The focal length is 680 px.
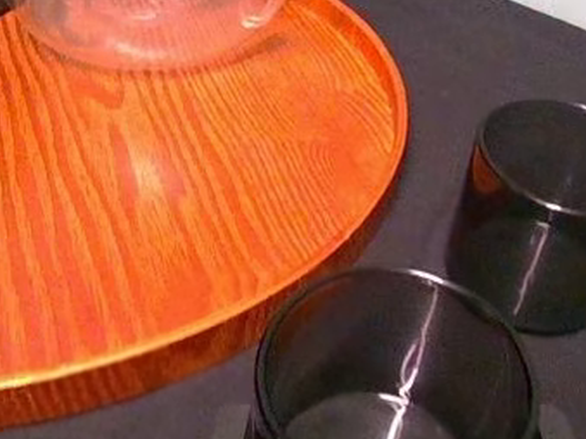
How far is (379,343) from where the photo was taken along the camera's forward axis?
0.195m

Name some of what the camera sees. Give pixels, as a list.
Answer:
- glass (394, 394)

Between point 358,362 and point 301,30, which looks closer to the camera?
point 358,362

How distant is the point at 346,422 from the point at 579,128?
143mm

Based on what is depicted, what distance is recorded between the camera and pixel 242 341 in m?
0.227

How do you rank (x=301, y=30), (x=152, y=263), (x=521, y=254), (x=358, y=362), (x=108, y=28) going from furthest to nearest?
(x=301, y=30)
(x=108, y=28)
(x=152, y=263)
(x=521, y=254)
(x=358, y=362)

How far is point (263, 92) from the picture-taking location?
1.131 feet

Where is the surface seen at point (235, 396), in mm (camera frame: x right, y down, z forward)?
(-17, 55, 216)

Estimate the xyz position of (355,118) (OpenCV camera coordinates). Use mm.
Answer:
(31, -49, 330)

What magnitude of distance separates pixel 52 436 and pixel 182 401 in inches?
1.48

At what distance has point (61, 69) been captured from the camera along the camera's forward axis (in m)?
0.351

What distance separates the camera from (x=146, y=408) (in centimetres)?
21.3

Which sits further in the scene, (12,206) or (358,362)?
(12,206)

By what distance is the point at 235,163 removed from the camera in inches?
11.87

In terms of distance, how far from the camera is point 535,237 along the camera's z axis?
0.213 metres

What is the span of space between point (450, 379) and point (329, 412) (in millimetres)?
38

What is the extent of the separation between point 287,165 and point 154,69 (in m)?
0.093

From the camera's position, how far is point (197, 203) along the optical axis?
11.10 inches
